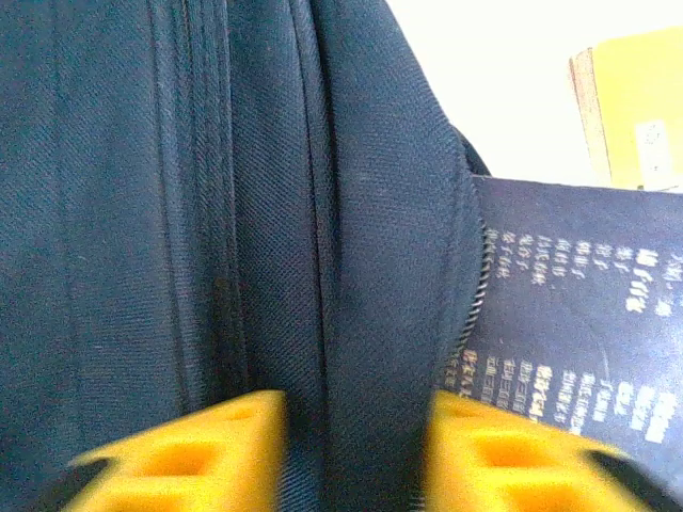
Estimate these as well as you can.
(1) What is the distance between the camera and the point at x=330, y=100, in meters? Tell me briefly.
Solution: The range from the camera to the point at x=330, y=100 is 0.092 m.
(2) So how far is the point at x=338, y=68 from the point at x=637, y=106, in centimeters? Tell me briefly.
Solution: Straight-line distance, the point at x=338, y=68 to the point at x=637, y=106: 24.7 cm.
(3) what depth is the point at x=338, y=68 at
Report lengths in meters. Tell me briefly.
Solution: In this image, the depth of the point at x=338, y=68 is roughly 0.091 m.
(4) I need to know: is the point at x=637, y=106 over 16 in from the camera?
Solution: nope
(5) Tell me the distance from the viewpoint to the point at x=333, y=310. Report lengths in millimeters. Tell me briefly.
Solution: The distance from the camera to the point at x=333, y=310 is 87 mm.
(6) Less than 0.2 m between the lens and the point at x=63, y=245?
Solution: yep
